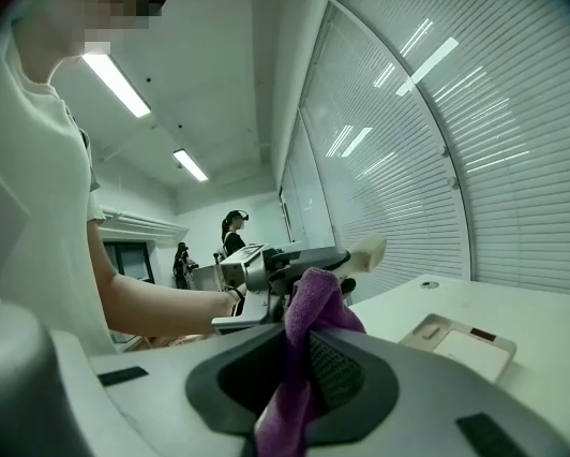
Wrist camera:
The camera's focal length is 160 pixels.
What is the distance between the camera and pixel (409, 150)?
Pixel (409, 150) sits about 50.9 cm away.
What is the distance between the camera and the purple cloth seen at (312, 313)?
The purple cloth seen at (312, 313) sits about 8.9 cm away.
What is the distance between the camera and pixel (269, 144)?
Pixel (269, 144) sits about 363.9 cm away.
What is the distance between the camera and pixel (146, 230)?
Pixel (146, 230) sits about 296.1 cm away.
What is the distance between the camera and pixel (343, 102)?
Pixel (343, 102) sits about 83.3 cm away.
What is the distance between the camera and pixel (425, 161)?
Pixel (425, 161) sits about 45.0 cm away.
